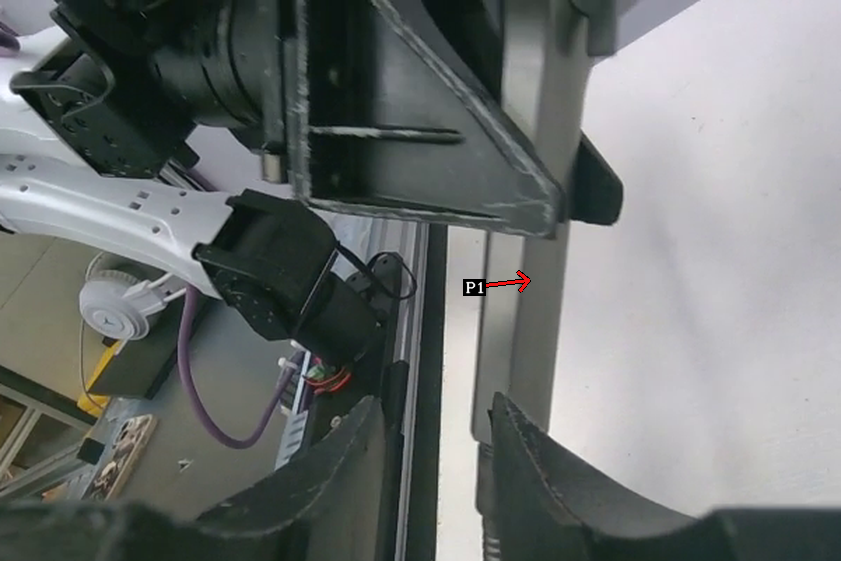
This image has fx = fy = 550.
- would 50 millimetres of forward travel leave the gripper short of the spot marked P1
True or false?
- false
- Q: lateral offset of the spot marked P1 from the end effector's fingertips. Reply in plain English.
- Centering the tool tip on the spot marked P1 calls for a sideways translation of 26 millimetres to the right.
